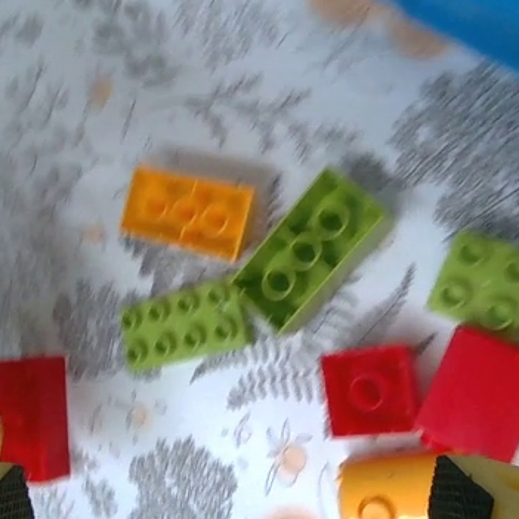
> Determine whether the orange brick at (x=190, y=209) is narrower than 0.01 m. Answer yes or no.
No.
> What's the spatial distance between the orange cylinder at (x=388, y=501) and the red brick at (x=370, y=389)? Give it in m.
0.039
